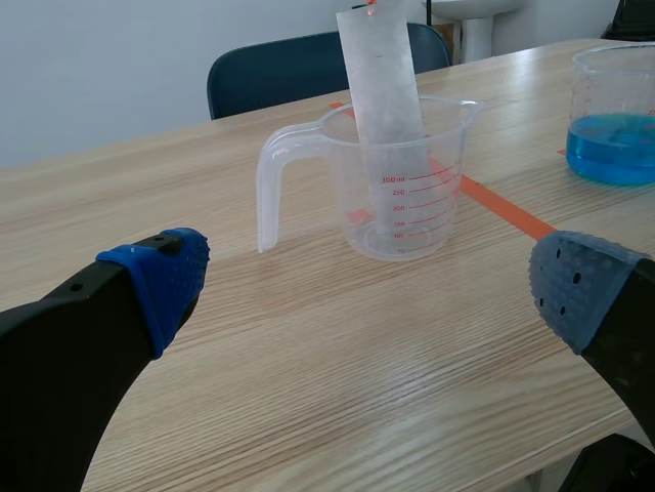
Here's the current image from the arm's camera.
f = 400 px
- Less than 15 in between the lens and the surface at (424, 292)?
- Yes
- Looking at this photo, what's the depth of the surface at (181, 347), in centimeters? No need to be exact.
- Around 23 cm
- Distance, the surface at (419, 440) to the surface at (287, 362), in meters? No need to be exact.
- Around 0.08 m
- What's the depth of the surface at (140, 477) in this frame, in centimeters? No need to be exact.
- Around 17 cm
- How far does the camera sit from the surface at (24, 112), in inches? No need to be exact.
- Around 46 in
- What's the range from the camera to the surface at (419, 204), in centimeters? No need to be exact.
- Around 23 cm
